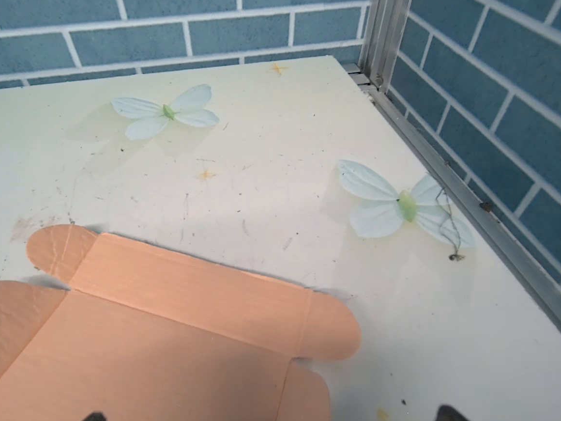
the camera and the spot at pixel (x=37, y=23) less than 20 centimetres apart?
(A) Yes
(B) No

(B) No

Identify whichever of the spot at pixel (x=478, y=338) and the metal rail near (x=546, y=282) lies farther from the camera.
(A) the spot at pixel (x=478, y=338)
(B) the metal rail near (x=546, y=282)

(B) the metal rail near (x=546, y=282)

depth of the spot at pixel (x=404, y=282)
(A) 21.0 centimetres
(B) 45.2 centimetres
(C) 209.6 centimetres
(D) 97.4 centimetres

(A) 21.0 centimetres

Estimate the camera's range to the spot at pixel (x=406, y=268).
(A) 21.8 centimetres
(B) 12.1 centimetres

(A) 21.8 centimetres

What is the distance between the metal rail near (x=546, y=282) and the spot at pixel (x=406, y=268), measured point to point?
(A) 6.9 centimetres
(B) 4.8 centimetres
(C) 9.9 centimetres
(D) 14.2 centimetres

(D) 14.2 centimetres

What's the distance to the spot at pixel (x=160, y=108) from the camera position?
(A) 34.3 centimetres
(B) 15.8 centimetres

(A) 34.3 centimetres

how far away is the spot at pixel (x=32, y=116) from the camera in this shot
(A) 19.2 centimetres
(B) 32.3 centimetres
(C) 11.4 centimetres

(B) 32.3 centimetres

